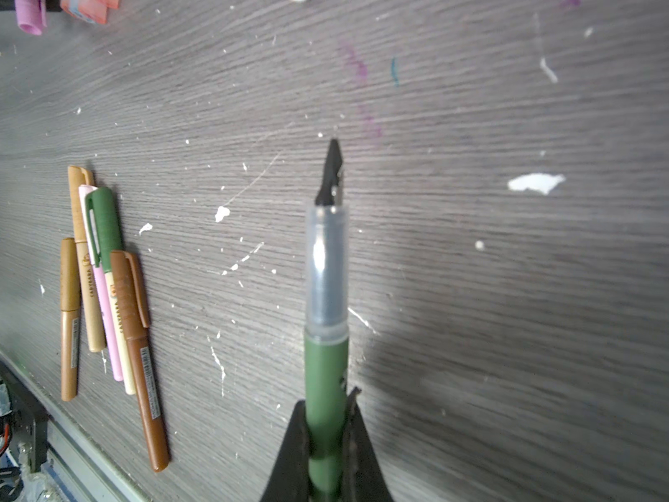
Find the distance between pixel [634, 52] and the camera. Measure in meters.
0.075 meters.

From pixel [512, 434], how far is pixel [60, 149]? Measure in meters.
0.372 meters.

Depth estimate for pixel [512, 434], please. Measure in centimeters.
9.0 centimeters.

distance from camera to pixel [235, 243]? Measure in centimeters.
14.5 centimeters.

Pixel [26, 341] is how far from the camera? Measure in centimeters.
31.0 centimeters.

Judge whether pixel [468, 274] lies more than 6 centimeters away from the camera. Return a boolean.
True

